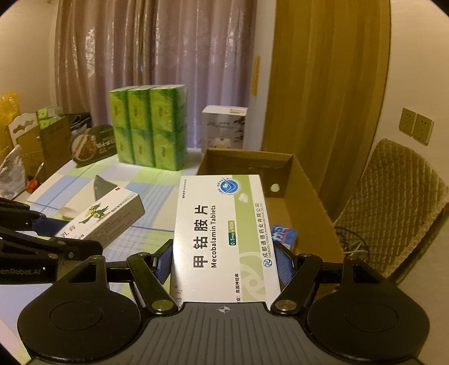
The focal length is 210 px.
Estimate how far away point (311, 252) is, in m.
0.334
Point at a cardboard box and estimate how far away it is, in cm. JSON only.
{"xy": [112, 213], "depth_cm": 17.9}
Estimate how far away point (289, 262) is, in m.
0.105
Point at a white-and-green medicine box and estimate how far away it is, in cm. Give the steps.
Position in the image: (223, 250)
Edges: (173, 240), (271, 241)
Size in the image = √((271 − 173)² + (241 − 240)²) = 98 px
Actual size ≈ 6.3 cm
Distance from the camera = focal length × actual size ÷ size in the image = 210 × 6.3 ÷ 98 = 13.5 cm
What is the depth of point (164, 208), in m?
0.499
